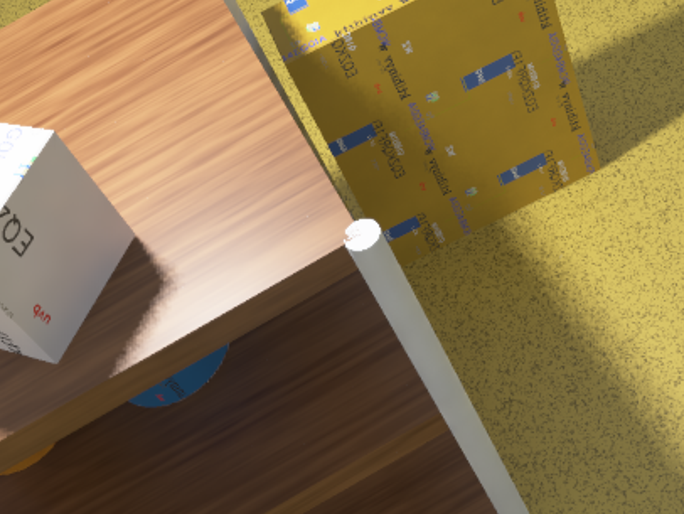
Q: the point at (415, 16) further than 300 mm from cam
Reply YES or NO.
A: YES
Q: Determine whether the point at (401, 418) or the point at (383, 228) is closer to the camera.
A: the point at (401, 418)
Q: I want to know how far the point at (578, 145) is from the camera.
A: Around 808 mm.
